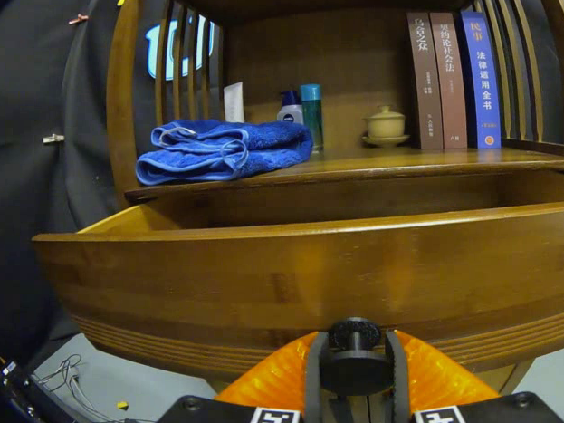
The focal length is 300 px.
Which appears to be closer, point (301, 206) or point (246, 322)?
point (246, 322)

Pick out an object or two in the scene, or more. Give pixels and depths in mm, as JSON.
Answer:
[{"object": "open curved wooden drawer", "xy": [353, 273], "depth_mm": 138}]

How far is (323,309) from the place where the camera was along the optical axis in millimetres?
146

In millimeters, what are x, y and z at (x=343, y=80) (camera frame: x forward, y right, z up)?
(546, 111, 310)

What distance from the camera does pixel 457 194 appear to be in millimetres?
342

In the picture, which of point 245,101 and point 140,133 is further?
point 140,133

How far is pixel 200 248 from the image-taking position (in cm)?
15.3

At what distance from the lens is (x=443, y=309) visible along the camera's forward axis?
5.21 inches

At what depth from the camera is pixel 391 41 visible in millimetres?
491

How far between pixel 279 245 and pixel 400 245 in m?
0.06

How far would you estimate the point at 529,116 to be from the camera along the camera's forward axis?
0.31 metres

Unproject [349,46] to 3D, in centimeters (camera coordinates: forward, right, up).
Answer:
(51.8, 11.7, 39.5)

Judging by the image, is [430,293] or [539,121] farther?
[539,121]

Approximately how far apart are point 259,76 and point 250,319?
23.08 inches

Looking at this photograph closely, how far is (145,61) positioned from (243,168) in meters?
1.03

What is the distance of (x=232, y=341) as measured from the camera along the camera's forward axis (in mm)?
167

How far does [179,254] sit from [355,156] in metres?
0.29

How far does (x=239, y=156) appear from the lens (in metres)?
0.28
